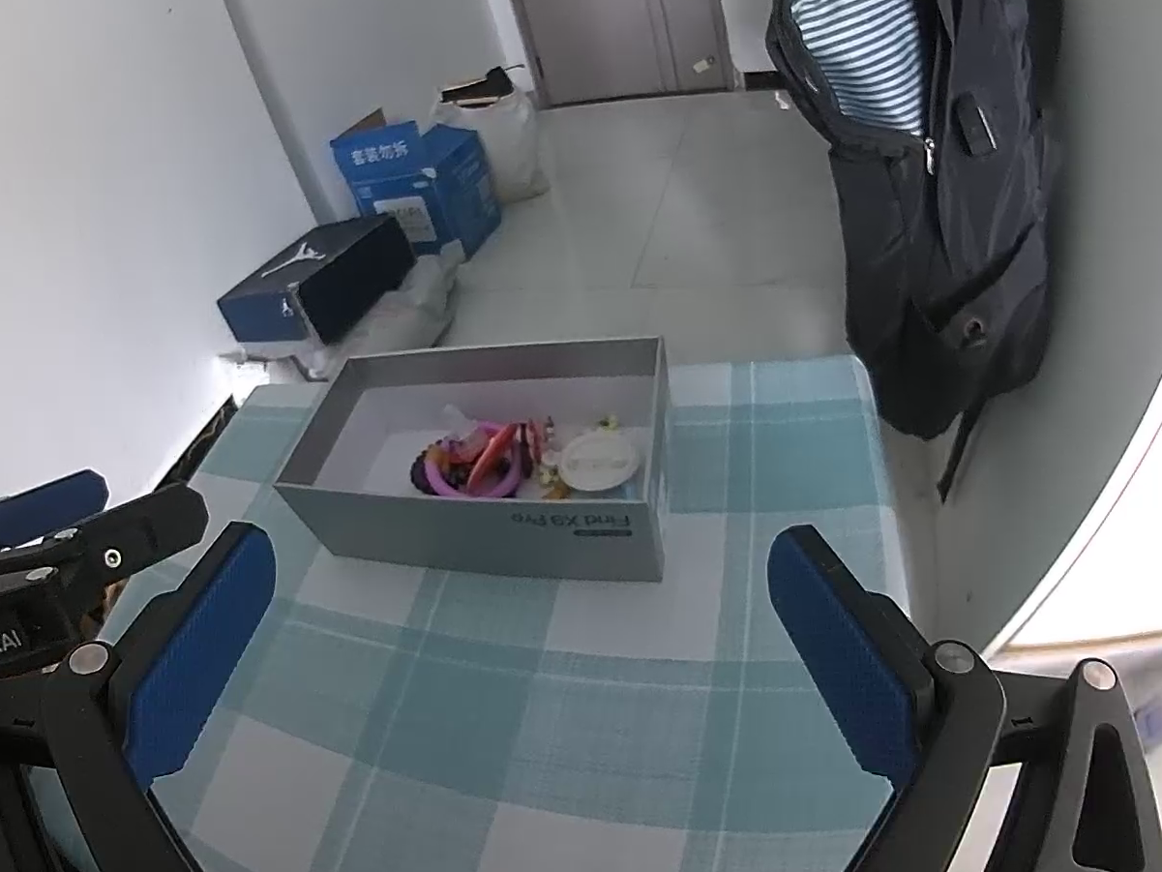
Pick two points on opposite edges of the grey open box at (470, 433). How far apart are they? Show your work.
Physical size ≈ 11.7 cm
Edge pixels: (468, 572), (472, 348)
Size in the image = √((472 − 468)² + (572 − 348)²) = 224 px
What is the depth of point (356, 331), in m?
1.103
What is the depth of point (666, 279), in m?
1.213
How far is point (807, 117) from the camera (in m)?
0.335
